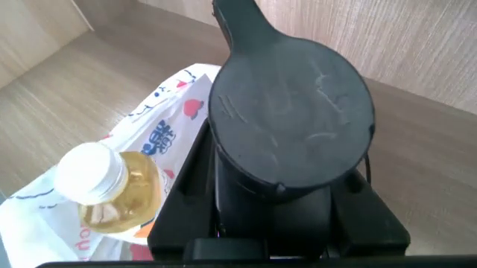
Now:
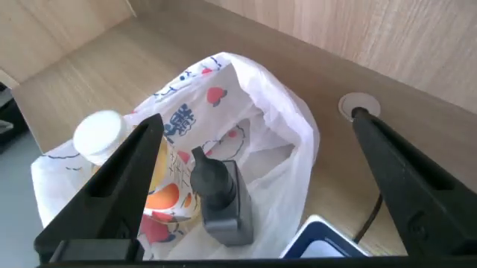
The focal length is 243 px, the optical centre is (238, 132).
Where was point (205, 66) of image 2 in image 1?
[179, 80]
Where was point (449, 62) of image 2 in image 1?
[407, 55]
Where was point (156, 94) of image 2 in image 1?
[131, 115]
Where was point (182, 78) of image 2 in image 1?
[156, 94]
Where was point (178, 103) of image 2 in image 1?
[155, 121]
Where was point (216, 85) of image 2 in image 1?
[192, 98]
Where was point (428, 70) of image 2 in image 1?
[391, 64]
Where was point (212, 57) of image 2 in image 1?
[186, 70]
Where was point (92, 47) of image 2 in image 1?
[48, 66]
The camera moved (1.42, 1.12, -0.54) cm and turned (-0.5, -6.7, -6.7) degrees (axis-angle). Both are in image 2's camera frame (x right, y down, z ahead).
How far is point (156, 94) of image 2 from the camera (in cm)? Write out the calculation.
In image 1: (131, 115)
Lens distortion: small
With the camera's turn undone = (131, 115) rotated by (0.5, 6.7, 6.7) degrees = (166, 103)
Disparity in x = 166 − 156 = 10 px
Pixels from centre = 166 − 238 = -72 px
Depth = (focal length × move right − pixels from centre × move ahead) / disparity = (243 × 1.42 − (-72) × (-0.54)) / 10 = (345.06 − 38.88) / 10 = 306.18 / 10 = 30.6 cm
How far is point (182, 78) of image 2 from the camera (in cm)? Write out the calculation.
In image 1: (156, 94)
Lens distortion: small
With the camera's turn undone = (156, 94) rotated by (0.5, 6.7, 6.7) degrees = (191, 86)
Disparity in x = 191 − 182 = 9 px, too small to triangulate
Estimated depth ≈ 31.3 cm
